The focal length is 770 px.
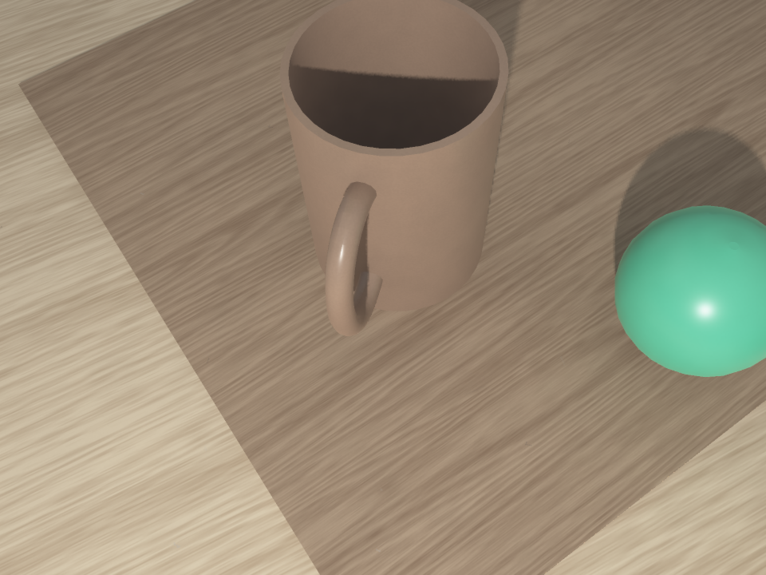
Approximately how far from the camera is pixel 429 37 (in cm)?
29.6

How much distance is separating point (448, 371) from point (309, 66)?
0.136 meters

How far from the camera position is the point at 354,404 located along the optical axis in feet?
1.046

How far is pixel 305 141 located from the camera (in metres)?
0.261

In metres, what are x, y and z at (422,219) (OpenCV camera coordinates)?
(0.014, -0.025, 0.278)

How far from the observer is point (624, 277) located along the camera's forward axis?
0.972 feet

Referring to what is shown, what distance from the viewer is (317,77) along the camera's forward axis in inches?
11.68

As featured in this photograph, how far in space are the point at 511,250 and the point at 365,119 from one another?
89 mm

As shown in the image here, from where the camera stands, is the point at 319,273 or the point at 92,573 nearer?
the point at 92,573

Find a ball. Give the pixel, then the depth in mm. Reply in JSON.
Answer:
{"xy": [696, 291], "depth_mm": 271}

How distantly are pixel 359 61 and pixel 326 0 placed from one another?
151 mm

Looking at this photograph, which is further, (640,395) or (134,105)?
(134,105)

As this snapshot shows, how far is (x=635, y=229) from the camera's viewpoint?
35.6 cm

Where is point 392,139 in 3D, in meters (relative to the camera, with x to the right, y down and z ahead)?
(0.004, -0.068, 0.353)

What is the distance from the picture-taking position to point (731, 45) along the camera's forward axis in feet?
1.344

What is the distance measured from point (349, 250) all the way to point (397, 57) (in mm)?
100

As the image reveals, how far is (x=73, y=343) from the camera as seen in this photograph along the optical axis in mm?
340

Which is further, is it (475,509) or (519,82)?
(519,82)
